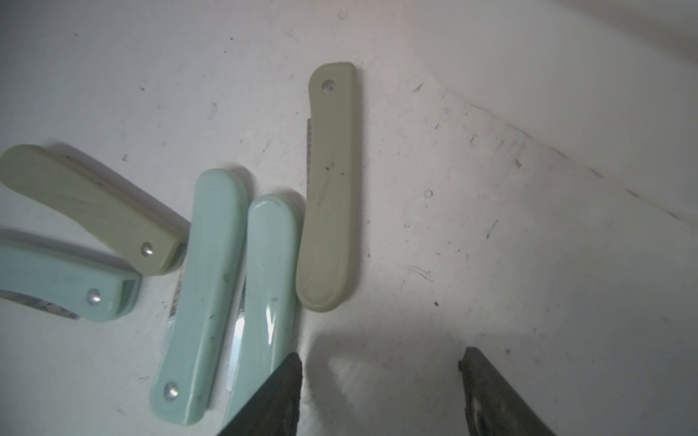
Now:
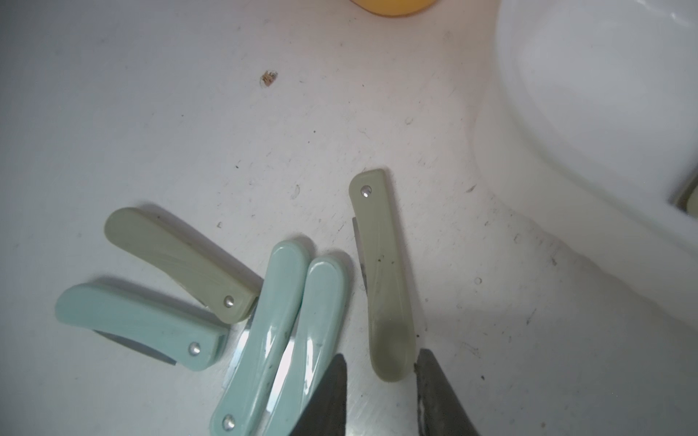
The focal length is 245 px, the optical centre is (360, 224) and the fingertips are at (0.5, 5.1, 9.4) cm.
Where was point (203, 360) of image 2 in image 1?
[104, 309]
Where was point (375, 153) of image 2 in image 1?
[304, 56]
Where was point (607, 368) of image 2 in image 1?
[582, 280]
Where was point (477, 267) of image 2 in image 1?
[427, 178]
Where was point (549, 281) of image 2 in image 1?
[513, 186]
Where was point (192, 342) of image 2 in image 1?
[90, 289]
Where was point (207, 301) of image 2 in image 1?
[120, 249]
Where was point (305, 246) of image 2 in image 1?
[232, 171]
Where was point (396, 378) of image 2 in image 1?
[326, 307]
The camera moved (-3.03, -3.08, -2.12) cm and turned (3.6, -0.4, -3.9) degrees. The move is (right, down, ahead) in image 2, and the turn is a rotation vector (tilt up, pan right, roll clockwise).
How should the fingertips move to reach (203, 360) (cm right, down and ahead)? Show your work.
Match in image 1: (104, 309)
Lens distortion: small
Corrected for the turn = (104, 309) rotated by (-3.6, 0.4, 3.9) degrees = (96, 308)
Parallax in x = 96 - 203 = -107 px
Pixels from centre = 96 - 360 = -264 px
Depth = (focal length * move right - pixels from centre * move ahead) / parallax = (245 * (-3.03) - (-264) * (-2.12)) / (-107) = (-742.35 - 559.68) / (-107) = -1302.03 / (-107) = 12.2 cm
Right of the camera: about -8.0 cm
Down from the camera: about 6.4 cm
Offset = (right, down, depth) - fingertips = (-8.0, 6.4, 12.2) - (0.5, 5.1, 9.4) = (-8.5, 1.3, 2.8) cm
Between the fingers? no
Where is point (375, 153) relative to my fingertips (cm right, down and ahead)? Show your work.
Match in image 1: (304, 56)
Lens distortion: small
Corrected for the turn = (304, 56) rotated by (-3.6, 0.4, 3.9) degrees = (319, 75)
Parallax in y = 75 - 153 = -78 px
Pixels from centre = 75 - 224 = -149 px
Depth = (focal length * move down - pixels from centre * move ahead) / parallax = (245 * (-3.08) - (-149) * (-2.12)) / (-78) = (-754.6 - 315.88) / (-78) = -1070.48 / (-78) = 13.7 cm
Right of the camera: about 0.9 cm
Down from the camera: about -3.7 cm
Offset = (right, down, depth) - fingertips = (0.9, -3.7, 13.7) - (0.5, 5.1, 9.4) = (0.4, -8.8, 4.3) cm
Between the fingers? no
